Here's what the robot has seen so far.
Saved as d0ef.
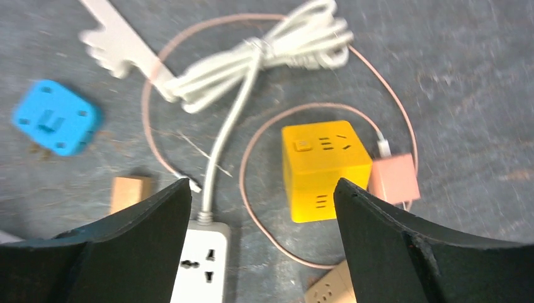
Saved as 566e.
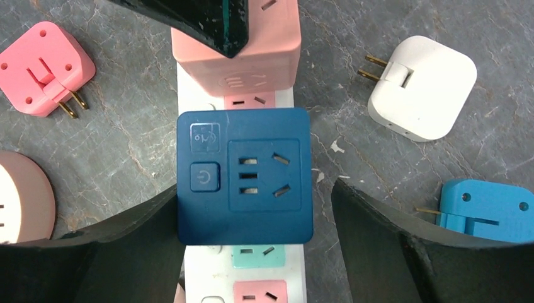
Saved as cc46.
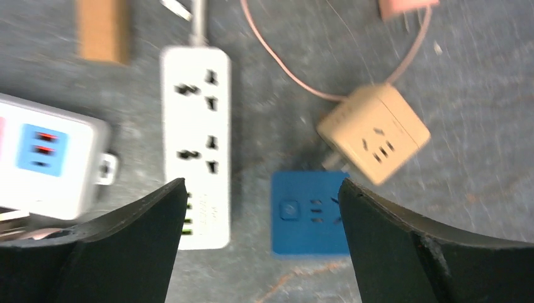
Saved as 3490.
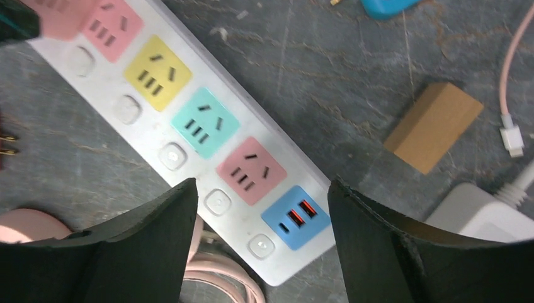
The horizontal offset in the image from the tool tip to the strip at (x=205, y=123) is 1.4 inches left.
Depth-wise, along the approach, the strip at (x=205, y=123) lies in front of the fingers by 1.6 inches.
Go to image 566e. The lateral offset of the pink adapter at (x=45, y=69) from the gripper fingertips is 6.6 inches left.
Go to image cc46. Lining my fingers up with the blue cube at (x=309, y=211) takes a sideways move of 1.4 inches right.
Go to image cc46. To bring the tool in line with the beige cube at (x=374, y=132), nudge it right.
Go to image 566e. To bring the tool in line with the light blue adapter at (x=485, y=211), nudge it right.
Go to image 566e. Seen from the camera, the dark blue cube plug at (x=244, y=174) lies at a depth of 4.7 inches.
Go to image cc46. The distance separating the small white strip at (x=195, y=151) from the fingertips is 3.3 inches.
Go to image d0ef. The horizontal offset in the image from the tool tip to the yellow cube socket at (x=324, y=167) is 1.7 inches right.
